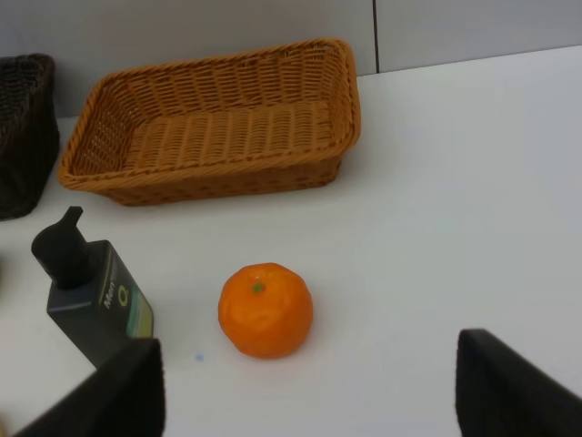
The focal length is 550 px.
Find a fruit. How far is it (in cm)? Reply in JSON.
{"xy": [265, 307], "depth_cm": 39.1}
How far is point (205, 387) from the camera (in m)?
0.42
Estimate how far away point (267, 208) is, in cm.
53.3
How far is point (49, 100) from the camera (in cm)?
57.1
